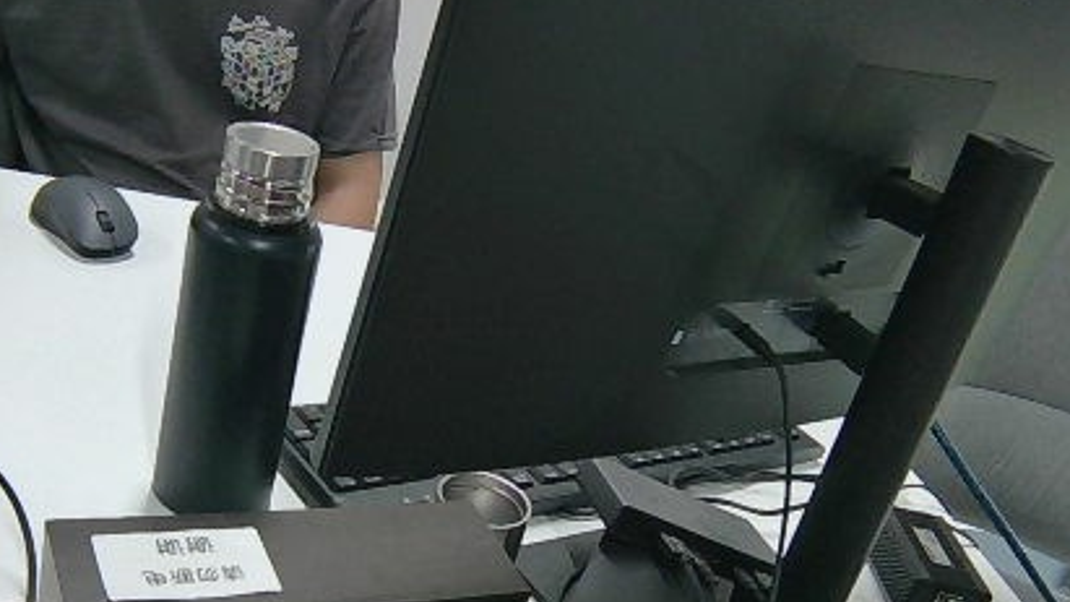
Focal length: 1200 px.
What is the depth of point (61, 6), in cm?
121.5
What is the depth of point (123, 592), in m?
0.54
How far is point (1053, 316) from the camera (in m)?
1.50
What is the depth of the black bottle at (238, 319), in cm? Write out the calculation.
Real size ≈ 6.6 cm
Edge pixels: (178, 310), (301, 330)
Size in the image = √((301 − 178)² + (330 − 310)²) = 125 px
Distance from the camera = focal length × real size ÷ size in the image = 1200 × 6.6 ÷ 125 = 63.4 cm
